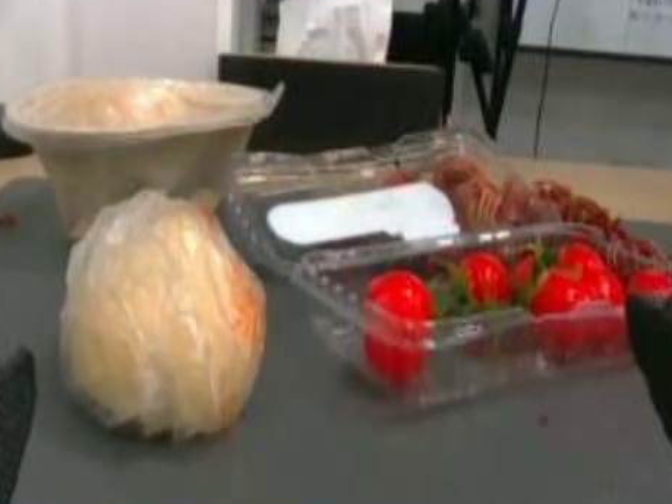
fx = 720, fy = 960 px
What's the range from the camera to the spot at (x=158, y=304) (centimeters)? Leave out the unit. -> 24.0
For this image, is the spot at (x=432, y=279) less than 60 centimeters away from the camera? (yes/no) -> Yes
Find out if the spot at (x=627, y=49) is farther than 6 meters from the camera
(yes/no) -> No
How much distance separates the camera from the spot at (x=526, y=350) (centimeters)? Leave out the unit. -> 31.2
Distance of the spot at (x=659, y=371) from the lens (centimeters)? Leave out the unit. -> 11.3
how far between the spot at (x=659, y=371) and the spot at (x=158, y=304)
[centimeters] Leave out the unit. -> 16.8
